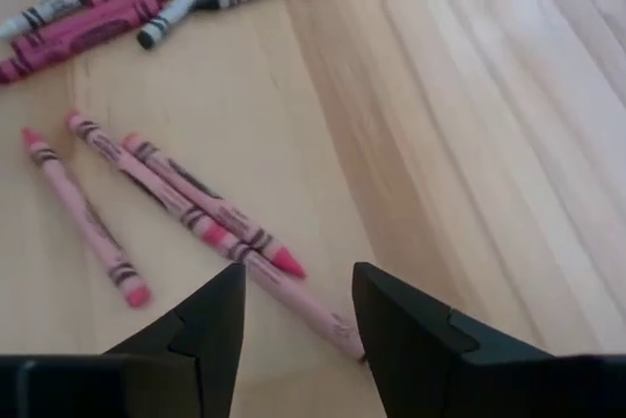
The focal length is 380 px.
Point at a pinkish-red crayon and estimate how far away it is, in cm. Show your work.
Pixel: (93, 30)
Endpoints: (57, 22), (72, 56)
Span in the image = √((72 − 57)² + (56 − 22)²) = 37 px
Physical span ≈ 1.8 cm
Distance = focal length × physical span / span in the image = 380 × 1.8 / 37 = 18.5 cm
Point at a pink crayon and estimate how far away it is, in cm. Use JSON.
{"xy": [129, 283], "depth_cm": 13.9}
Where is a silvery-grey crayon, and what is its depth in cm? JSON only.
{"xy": [155, 30], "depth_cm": 17.6}
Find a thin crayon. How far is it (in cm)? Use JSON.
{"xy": [284, 289], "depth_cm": 14.1}
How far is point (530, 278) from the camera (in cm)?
15.1
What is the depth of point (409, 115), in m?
0.175
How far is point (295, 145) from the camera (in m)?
0.166
